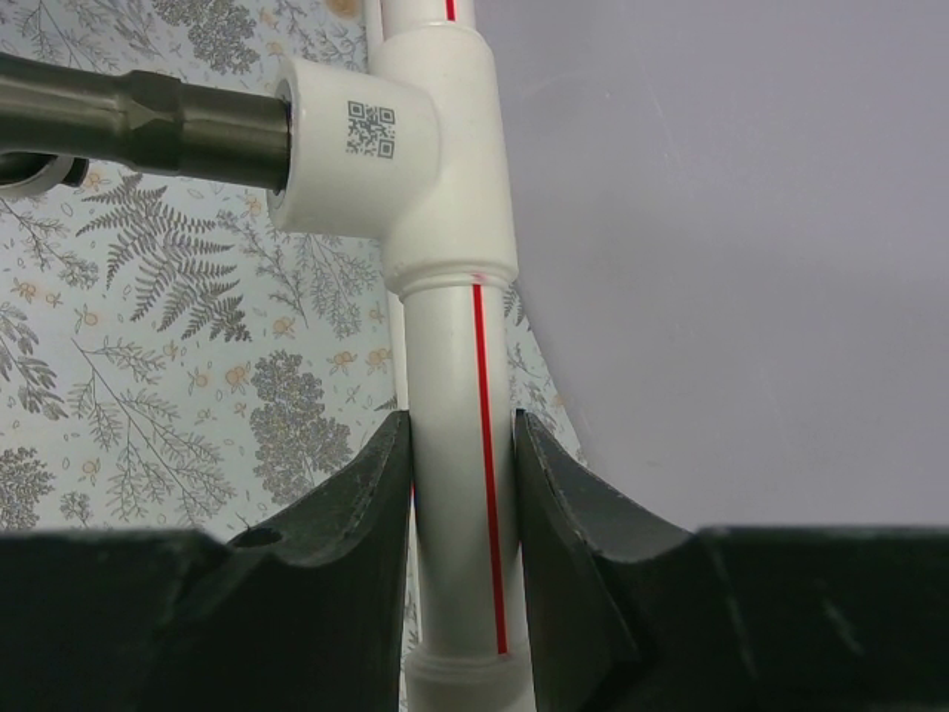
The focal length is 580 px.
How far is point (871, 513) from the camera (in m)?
0.50
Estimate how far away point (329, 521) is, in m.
0.08
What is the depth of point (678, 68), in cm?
46.1
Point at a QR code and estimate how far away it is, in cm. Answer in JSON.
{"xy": [371, 137], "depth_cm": 12.1}
